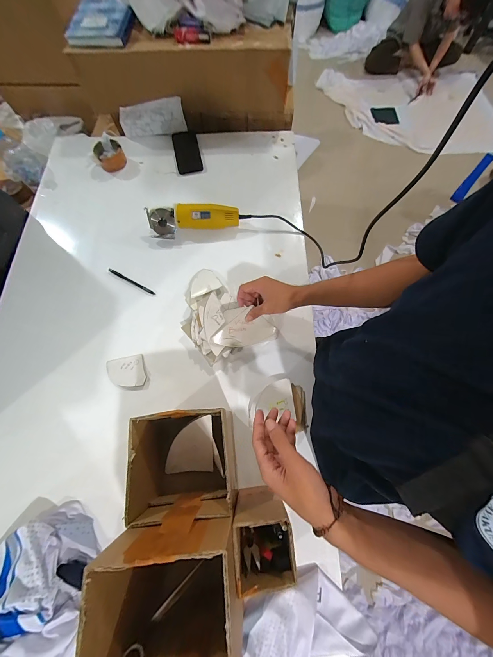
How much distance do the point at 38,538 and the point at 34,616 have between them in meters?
0.10

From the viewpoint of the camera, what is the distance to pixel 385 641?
0.98m

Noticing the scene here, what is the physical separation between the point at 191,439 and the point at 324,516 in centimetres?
27.2

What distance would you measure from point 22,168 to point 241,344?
939mm

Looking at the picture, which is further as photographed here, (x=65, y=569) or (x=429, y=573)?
(x=65, y=569)

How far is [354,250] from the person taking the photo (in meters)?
2.11

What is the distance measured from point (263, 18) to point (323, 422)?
1.09 m

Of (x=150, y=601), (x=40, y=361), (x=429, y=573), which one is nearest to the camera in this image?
(x=429, y=573)

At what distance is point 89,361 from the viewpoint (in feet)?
2.03

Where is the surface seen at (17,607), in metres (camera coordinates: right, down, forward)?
(-0.351, 0.428, 0.390)

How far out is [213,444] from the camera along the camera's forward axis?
0.48m

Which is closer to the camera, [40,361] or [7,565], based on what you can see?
[7,565]

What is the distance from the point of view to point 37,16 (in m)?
0.89

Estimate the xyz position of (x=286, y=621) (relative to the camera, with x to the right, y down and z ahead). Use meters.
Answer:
(0.066, 0.477, 0.414)

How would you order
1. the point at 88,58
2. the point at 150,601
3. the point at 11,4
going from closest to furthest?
the point at 150,601 < the point at 88,58 < the point at 11,4

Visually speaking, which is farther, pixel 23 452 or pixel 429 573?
pixel 23 452

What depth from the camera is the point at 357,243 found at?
2.06 metres

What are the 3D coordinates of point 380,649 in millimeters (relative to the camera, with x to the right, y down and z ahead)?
(517, 1242, 983)

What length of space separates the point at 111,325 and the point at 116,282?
0.11 meters

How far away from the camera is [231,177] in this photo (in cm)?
80.7

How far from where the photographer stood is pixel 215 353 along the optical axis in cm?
56.5

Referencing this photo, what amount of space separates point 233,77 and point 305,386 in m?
0.95

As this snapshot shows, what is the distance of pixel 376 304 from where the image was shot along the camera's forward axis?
1.539 feet
